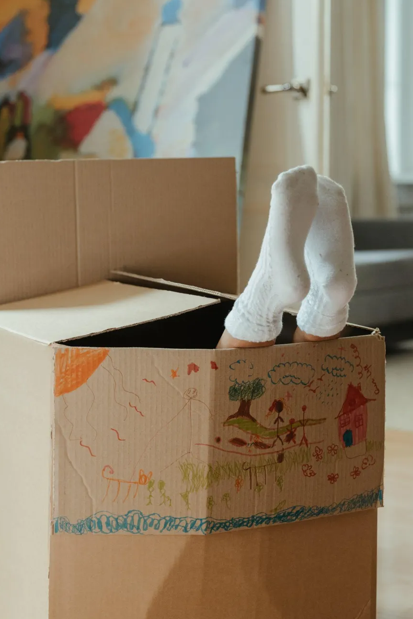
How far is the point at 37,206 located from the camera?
140 cm

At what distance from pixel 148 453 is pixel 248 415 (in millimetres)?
124

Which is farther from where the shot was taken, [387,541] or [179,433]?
[387,541]

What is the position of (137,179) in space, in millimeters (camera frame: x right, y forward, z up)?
(-112, 1495, 211)

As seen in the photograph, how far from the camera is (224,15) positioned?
2.56 m

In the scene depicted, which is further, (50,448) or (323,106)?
(323,106)

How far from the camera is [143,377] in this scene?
1040mm

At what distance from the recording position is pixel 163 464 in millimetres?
1055

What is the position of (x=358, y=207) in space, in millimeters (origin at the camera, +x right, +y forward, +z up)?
(786, 4776, 526)

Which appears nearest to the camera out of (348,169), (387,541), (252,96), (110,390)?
(110,390)

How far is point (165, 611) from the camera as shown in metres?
1.11

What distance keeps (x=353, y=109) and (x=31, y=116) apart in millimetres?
2243

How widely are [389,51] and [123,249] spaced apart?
412cm

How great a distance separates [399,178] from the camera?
5157 mm

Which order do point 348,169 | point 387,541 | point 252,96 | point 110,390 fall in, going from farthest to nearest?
point 348,169 → point 252,96 → point 387,541 → point 110,390

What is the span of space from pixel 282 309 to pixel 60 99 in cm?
201

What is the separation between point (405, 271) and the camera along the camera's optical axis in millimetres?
3597

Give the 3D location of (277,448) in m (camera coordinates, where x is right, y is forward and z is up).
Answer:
(0.08, 1.09, -0.17)

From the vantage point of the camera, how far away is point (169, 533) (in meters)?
1.08

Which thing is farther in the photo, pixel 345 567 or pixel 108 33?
pixel 108 33

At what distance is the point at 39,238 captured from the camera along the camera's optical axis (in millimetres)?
1401

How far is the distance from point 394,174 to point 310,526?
4.29 m

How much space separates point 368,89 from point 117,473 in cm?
406
